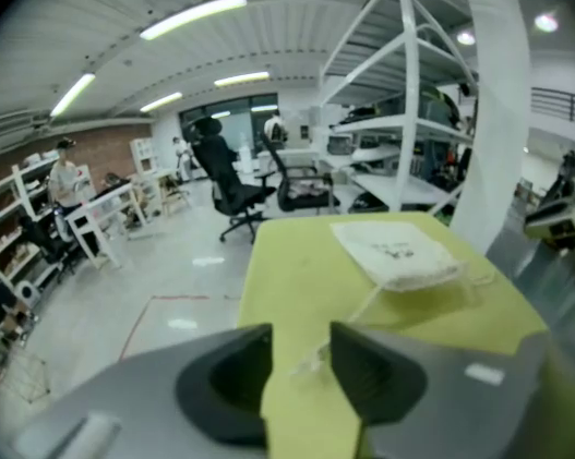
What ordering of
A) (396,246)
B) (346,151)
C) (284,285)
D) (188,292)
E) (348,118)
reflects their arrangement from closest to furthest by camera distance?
(284,285) → (396,246) → (188,292) → (348,118) → (346,151)

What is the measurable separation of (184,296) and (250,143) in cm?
504.3

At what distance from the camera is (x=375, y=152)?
1.15 meters

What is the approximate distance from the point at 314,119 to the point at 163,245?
500.4 cm

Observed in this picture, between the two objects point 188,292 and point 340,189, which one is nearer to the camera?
point 188,292

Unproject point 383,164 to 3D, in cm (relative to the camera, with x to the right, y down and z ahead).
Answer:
(77.4, -55.3, 118.2)

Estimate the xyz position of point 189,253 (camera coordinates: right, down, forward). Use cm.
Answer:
(-104.3, 23.9, 160.2)

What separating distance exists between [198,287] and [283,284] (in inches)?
47.27

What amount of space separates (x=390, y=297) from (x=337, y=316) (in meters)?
0.10

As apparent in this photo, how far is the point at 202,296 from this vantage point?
3.645 feet

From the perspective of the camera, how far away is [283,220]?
508 mm

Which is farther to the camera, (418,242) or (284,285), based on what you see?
(418,242)

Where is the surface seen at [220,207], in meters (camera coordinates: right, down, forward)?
(-0.613, -0.206, 1.472)

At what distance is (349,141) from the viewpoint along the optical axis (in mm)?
4708

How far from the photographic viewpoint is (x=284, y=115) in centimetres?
442.9

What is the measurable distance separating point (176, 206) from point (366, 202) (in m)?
3.52

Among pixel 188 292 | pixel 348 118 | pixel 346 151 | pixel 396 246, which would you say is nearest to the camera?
pixel 396 246

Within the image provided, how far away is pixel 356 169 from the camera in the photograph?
124.7 centimetres

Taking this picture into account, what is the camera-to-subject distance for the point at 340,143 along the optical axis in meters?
4.73

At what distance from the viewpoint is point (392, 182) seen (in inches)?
41.67

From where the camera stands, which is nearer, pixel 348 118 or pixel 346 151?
pixel 348 118

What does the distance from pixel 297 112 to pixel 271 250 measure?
5399 millimetres

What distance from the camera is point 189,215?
2576 millimetres
